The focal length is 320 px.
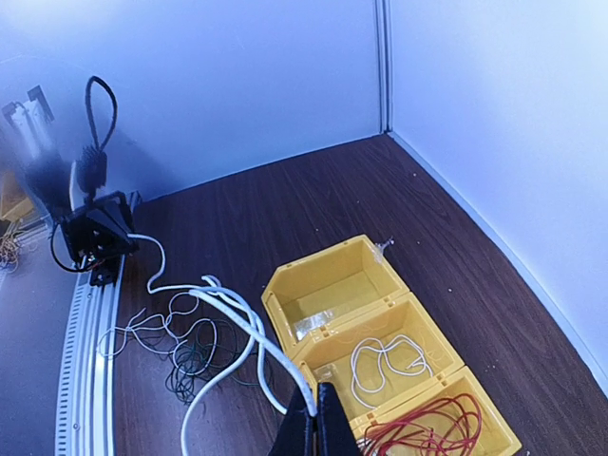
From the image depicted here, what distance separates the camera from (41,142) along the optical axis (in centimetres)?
40.9

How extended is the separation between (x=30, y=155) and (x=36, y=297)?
0.375 meters

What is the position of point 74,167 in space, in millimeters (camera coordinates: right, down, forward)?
(-272, -68, 302)

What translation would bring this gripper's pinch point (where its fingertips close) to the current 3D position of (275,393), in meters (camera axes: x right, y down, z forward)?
(-0.047, 0.172, 0.302)

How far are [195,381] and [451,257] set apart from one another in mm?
459

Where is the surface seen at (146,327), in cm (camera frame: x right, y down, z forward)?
(-27.9, 17.5, 49.0)

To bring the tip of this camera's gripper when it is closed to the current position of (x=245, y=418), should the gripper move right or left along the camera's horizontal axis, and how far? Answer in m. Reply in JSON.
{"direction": "left", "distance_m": 0.085}

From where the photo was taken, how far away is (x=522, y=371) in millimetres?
354

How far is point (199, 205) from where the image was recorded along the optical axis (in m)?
0.713

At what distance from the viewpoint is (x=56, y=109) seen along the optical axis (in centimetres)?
56.3

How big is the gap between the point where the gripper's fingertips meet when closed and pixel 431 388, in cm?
27.6

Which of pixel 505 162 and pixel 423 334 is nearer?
pixel 423 334

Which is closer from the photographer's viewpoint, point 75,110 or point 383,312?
point 383,312

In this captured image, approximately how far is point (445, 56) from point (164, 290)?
698 millimetres

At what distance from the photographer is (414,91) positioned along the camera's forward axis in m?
0.691

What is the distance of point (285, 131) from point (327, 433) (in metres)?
0.809

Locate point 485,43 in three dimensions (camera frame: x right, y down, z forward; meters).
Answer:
(0.294, -0.302, 0.419)

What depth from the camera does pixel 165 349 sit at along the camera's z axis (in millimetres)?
458

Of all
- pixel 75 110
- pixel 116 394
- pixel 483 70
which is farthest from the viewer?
pixel 75 110

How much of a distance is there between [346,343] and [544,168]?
391 mm

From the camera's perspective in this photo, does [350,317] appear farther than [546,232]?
No

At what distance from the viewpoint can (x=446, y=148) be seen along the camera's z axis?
0.645m

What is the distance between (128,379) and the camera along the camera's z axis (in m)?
0.419

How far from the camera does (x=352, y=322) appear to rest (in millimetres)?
376

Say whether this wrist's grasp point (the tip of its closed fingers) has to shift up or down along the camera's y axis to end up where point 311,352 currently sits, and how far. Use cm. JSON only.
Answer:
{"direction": "down", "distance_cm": 10.0}

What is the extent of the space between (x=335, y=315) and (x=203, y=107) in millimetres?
559

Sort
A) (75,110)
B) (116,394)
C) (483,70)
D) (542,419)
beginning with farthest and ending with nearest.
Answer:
(75,110)
(483,70)
(116,394)
(542,419)
